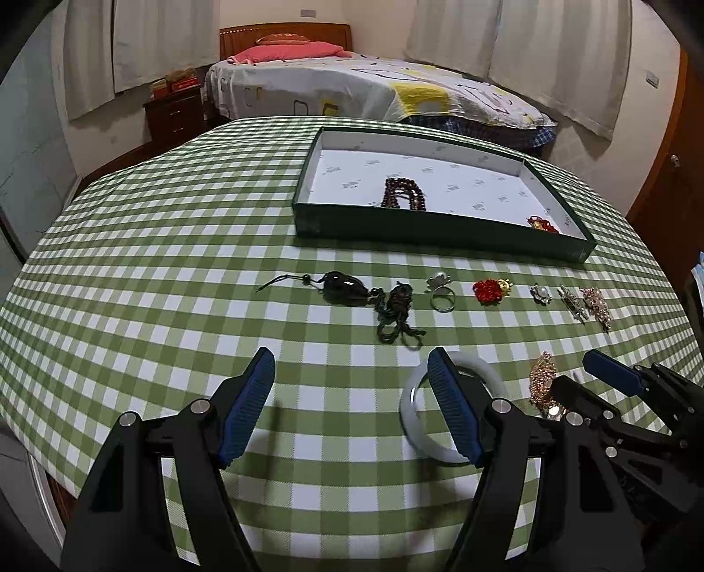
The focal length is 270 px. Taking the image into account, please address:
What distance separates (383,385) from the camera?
15.2 cm

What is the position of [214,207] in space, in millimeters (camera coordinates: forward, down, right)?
(257, -83, -149)

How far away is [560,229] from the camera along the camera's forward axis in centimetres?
28.1

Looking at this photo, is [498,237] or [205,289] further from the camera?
[498,237]

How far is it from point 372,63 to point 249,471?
5.607ft

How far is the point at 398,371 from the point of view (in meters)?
0.16

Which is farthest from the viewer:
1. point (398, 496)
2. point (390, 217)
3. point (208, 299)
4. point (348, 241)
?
point (348, 241)

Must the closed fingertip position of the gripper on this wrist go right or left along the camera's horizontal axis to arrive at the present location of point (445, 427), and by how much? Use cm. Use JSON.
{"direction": "right", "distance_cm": 5.4}

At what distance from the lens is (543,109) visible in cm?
111.6

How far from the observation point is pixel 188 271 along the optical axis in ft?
0.65

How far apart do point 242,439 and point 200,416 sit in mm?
16

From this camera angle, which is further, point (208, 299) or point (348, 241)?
point (348, 241)

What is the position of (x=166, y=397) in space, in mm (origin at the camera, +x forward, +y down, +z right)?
(130, 71, -117)

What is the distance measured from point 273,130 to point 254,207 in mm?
329

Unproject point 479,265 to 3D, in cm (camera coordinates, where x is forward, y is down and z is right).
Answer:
(22.4, -1.7, 11.3)

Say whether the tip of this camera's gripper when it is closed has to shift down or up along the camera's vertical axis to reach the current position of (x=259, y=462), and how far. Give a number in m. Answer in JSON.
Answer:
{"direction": "down", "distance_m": 0.060}

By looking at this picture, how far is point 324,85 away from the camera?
0.67 m

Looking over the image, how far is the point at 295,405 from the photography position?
140 mm

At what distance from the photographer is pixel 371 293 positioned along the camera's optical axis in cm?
18.7

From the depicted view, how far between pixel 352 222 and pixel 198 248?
140 mm

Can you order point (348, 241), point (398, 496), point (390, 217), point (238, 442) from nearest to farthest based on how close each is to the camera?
point (238, 442) < point (398, 496) < point (390, 217) < point (348, 241)

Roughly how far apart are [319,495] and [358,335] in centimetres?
10.2

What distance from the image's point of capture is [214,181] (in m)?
0.30

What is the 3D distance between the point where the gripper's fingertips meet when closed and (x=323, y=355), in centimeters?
3.8

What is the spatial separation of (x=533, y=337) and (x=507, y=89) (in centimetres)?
193.0

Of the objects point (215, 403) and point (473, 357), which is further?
point (473, 357)

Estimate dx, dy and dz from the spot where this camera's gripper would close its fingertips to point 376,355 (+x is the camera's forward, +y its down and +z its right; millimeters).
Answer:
(34, 9, 15)
